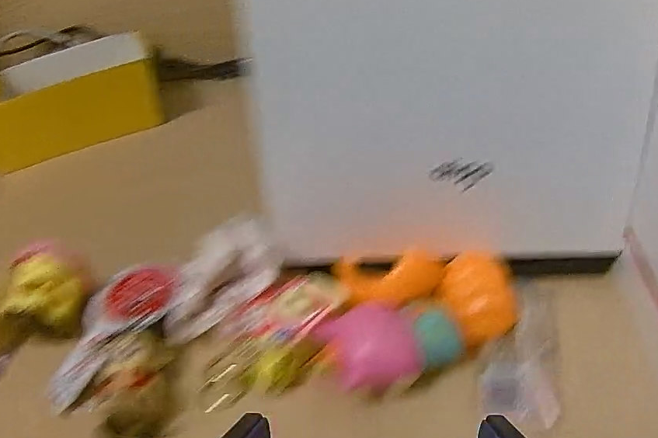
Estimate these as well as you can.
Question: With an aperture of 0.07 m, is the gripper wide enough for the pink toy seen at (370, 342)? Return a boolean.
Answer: true

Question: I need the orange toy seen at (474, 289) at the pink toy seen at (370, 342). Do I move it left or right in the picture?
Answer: left

